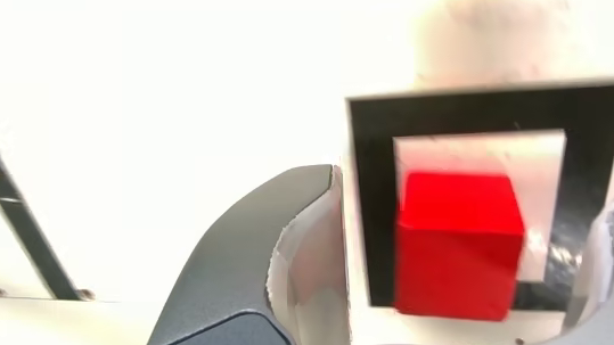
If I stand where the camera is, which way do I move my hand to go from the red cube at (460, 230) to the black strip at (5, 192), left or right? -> Left.
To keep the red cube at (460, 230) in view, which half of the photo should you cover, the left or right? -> Left.
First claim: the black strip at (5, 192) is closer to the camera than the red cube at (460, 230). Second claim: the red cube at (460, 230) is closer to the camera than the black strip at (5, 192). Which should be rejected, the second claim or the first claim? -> The first claim.
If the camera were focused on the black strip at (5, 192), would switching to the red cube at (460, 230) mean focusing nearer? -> Yes.
